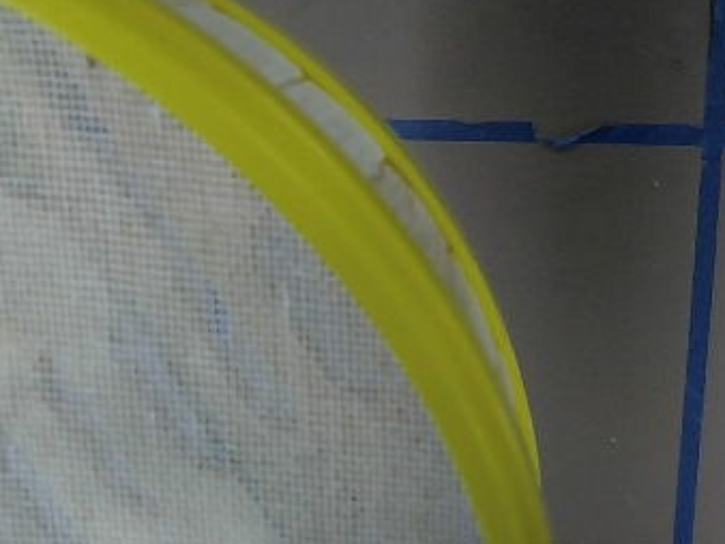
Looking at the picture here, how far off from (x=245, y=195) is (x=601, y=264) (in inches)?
14.04

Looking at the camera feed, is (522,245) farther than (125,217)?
Yes

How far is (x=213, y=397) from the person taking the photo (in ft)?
0.528

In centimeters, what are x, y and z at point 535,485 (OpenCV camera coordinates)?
(2.1, 2.6, 11.9)

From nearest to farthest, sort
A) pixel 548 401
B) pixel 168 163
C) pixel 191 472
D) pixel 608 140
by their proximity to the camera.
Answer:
pixel 168 163 < pixel 191 472 < pixel 608 140 < pixel 548 401

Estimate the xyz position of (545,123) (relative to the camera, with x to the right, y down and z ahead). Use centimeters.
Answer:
(8.7, -7.0, 46.3)

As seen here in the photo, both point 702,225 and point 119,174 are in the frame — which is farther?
point 702,225

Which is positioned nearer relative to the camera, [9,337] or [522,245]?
[9,337]

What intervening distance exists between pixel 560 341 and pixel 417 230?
381 millimetres

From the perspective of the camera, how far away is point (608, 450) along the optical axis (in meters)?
0.495

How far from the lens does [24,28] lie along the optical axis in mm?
142

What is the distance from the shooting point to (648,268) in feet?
1.551

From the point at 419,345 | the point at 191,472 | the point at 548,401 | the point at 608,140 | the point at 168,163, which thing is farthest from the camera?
the point at 548,401

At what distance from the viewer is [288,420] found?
0.515 feet

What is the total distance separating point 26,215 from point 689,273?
0.377m

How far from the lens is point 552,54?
0.456 m

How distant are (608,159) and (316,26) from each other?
151 mm

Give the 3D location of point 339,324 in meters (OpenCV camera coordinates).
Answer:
(-0.003, 0.008, 0.146)

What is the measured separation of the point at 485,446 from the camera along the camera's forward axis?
11.4cm

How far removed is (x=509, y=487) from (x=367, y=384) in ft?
0.122

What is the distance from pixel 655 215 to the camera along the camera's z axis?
46.7cm

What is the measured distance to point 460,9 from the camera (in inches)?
17.98
